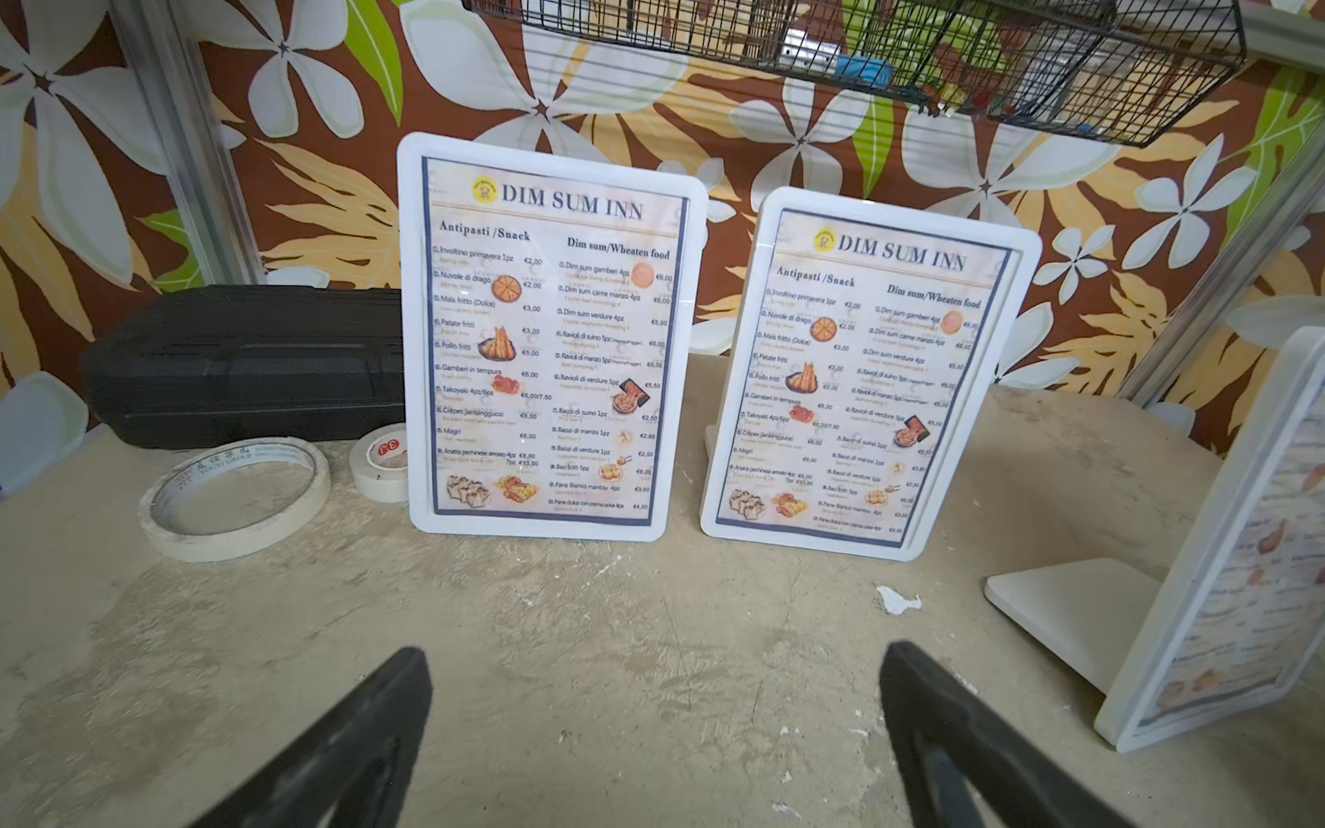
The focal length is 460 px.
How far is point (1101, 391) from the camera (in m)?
0.713
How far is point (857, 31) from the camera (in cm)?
44.5
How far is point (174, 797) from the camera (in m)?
0.187
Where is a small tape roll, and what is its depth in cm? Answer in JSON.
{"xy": [379, 455], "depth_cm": 34.0}
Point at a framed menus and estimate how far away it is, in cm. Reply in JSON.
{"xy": [549, 251], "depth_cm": 26.2}
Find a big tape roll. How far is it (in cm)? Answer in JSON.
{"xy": [172, 495], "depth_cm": 28.9}
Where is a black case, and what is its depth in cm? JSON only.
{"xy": [237, 360], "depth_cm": 30.9}
